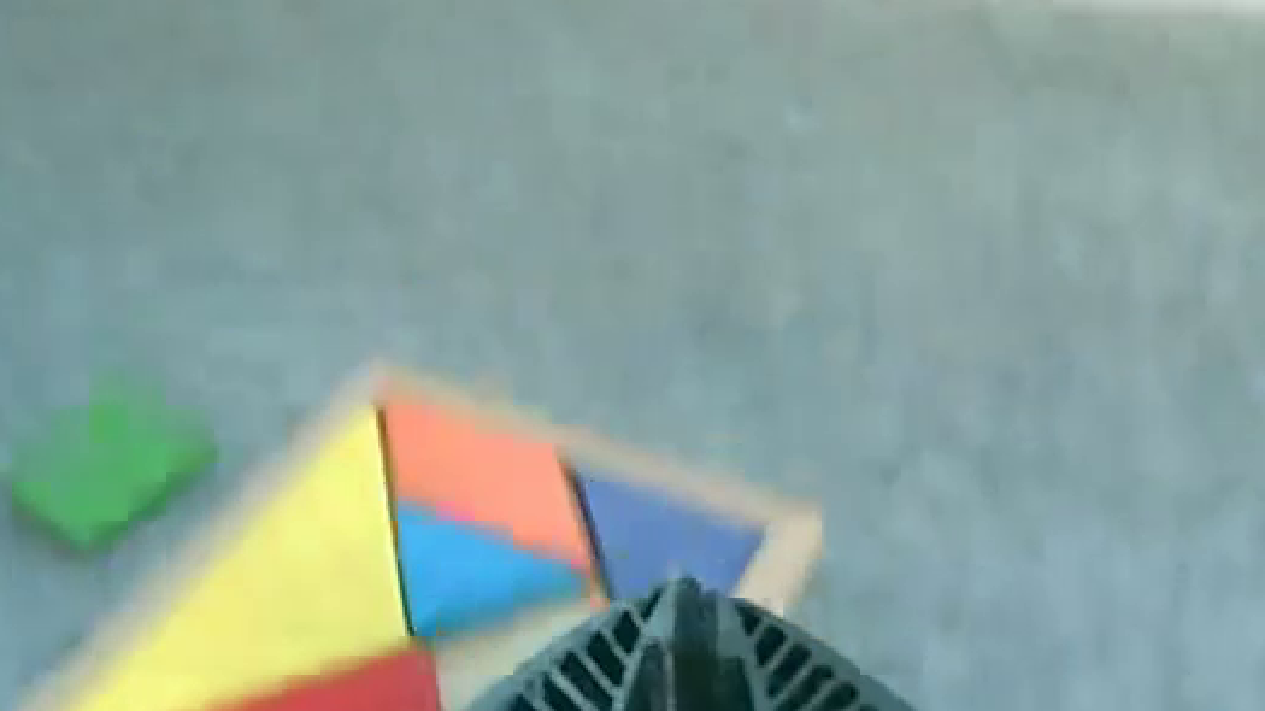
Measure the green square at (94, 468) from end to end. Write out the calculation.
Actual size ≈ 4.1 cm
Edges: (29, 513), (179, 412)
Size in the image = √((179 − 29)² + (513 − 412)²) = 181 px
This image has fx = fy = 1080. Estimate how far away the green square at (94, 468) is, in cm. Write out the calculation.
Distance = focal length × actual size ÷ size in the image = 1080 × 4.1 ÷ 181 = 24.5 cm
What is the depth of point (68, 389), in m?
0.27
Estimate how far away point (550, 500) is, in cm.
23.7
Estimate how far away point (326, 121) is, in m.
0.36
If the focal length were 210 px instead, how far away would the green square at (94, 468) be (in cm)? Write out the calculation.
Distance = focal length × actual size ÷ size in the image = 210 × 4.1 ÷ 181 = 4.8 cm
